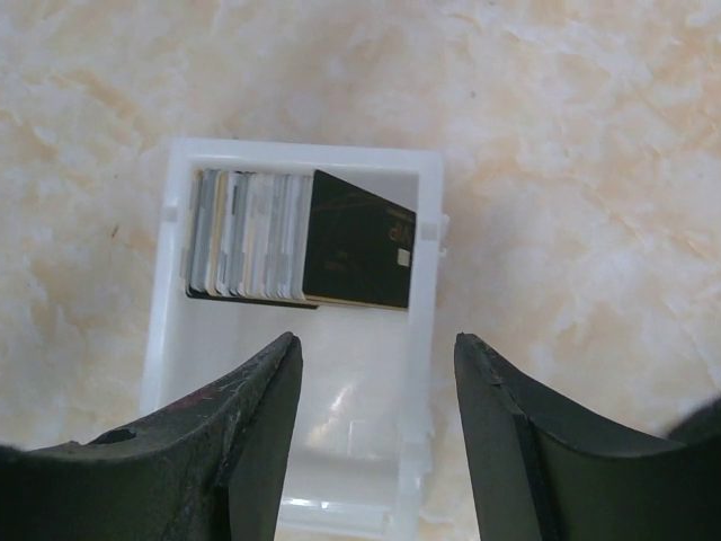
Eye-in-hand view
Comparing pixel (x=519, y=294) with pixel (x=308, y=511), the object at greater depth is pixel (x=519, y=294).
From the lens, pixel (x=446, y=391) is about 11 inches away.
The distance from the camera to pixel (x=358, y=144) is 11 inches.
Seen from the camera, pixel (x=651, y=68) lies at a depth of 11 inches.
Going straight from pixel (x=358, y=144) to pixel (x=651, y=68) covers 7 inches.
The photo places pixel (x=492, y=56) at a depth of 11 inches.
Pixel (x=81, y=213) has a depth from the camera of 12 inches.
